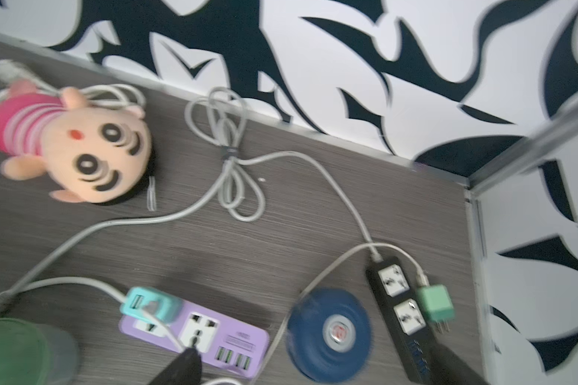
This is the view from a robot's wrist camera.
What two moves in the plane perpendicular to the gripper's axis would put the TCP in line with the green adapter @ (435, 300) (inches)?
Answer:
To line the gripper up with the green adapter @ (435, 300) in its own frame, it should move 6.7 inches right and 7.3 inches down.
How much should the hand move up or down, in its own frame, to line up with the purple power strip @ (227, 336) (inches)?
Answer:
Move the gripper 6.2 inches down.
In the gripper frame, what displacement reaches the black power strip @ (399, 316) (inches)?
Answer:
You'd move 4.2 inches right, 7.2 inches down and 7.3 inches forward.
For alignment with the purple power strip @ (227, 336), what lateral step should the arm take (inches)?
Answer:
About 4.2 inches left, I think.
